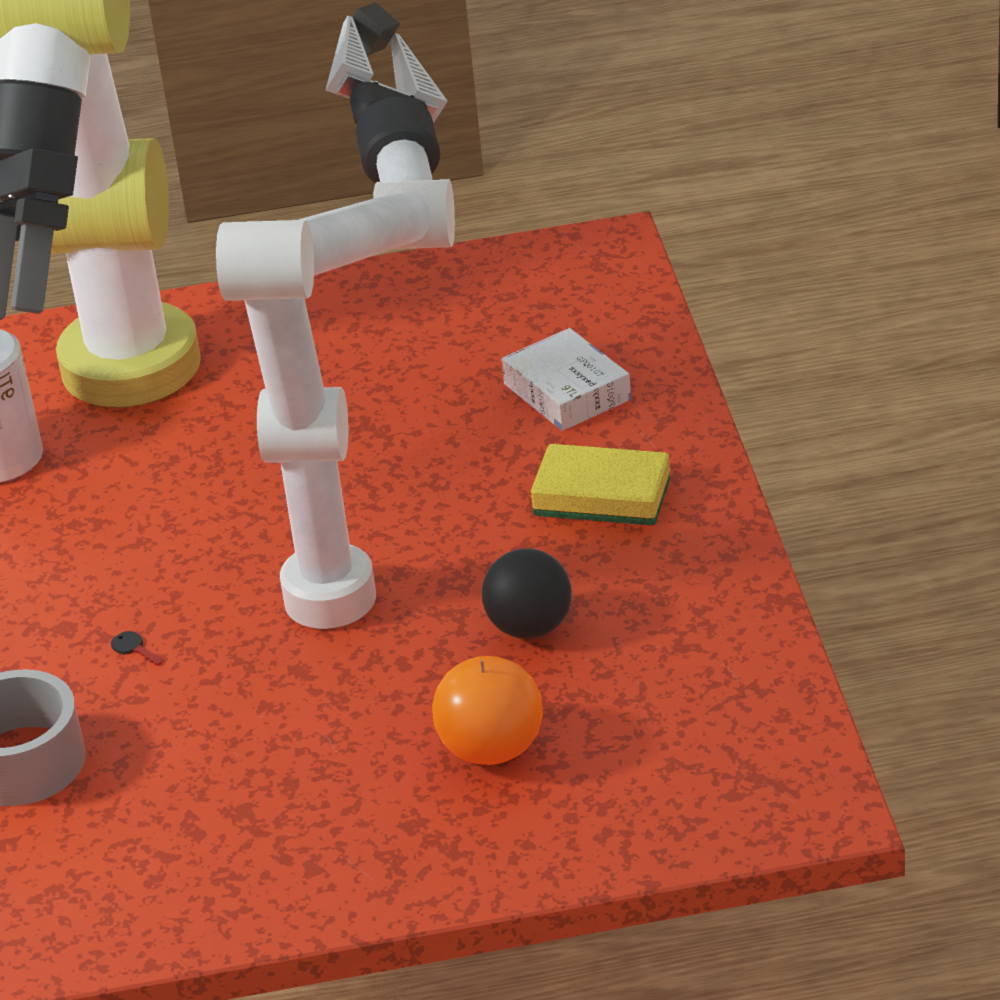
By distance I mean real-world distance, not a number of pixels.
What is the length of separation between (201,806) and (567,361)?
547 mm

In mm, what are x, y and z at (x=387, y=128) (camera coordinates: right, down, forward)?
(-90, -297, 2376)

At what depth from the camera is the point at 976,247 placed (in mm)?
3679

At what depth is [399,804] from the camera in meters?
2.073

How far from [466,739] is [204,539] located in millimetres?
370

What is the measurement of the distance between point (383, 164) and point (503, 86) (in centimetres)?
175.4

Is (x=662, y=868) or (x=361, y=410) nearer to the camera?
(x=662, y=868)

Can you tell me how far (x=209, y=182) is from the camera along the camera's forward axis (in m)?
3.850

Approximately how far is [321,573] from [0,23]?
46.2 centimetres

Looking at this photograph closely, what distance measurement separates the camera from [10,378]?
2366 mm

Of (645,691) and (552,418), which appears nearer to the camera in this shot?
(645,691)

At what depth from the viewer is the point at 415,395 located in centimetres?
246.5

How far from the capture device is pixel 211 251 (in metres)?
3.825

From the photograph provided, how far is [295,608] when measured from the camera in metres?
2.227

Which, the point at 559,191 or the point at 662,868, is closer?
the point at 662,868

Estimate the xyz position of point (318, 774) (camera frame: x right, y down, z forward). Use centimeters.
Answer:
(-12.8, 19.4, 210.5)

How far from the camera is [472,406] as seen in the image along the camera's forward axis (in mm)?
2445
